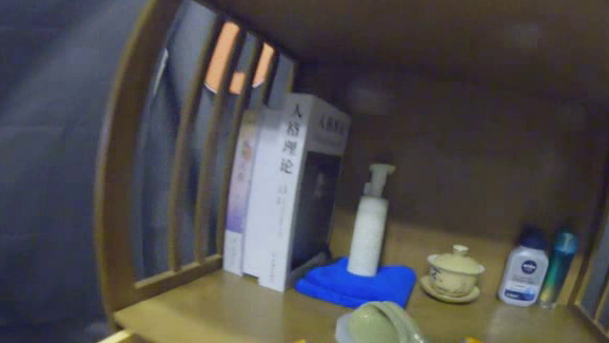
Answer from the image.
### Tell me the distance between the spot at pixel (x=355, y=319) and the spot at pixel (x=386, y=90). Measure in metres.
0.404m

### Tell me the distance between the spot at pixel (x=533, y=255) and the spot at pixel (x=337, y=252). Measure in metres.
0.311m

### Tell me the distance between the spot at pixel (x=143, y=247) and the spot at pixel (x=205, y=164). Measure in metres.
0.873m

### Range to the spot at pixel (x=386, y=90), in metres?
0.525m

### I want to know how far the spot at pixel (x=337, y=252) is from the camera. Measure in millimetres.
543mm

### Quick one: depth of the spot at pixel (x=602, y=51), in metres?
0.221m

